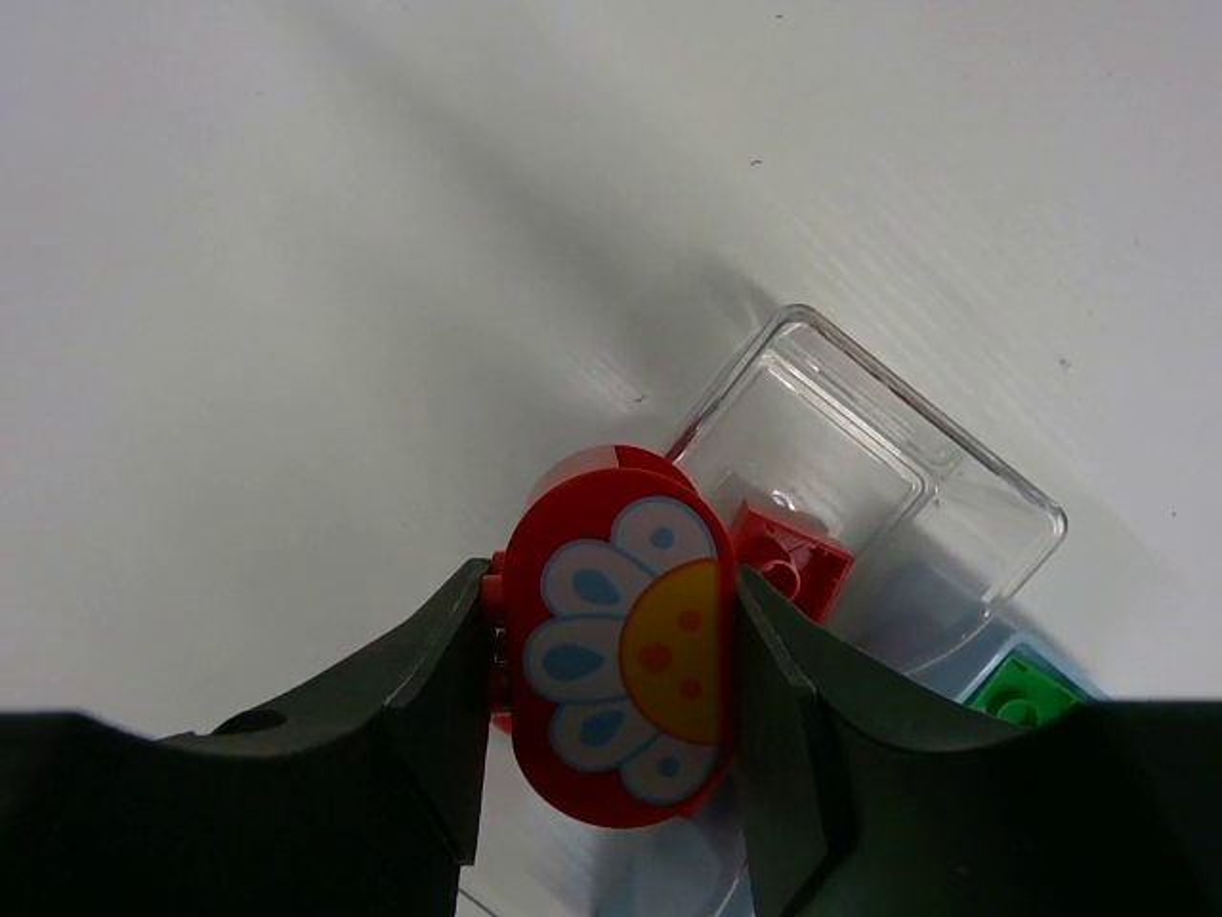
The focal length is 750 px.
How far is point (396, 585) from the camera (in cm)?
24.0
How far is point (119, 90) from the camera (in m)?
0.23
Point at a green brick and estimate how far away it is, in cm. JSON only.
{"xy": [1024, 696], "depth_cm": 21.5}
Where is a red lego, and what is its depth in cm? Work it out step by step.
Position in the image: (804, 564)
Edge pixels: (734, 520), (838, 591)
Apparent size = √((838 - 734)² + (591 - 520)²) = 126 px
Real size ≈ 3.4 cm
Distance from the camera = focal length × real size / apparent size = 750 × 3.4 / 126 = 20.2 cm
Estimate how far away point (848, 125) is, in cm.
21.5
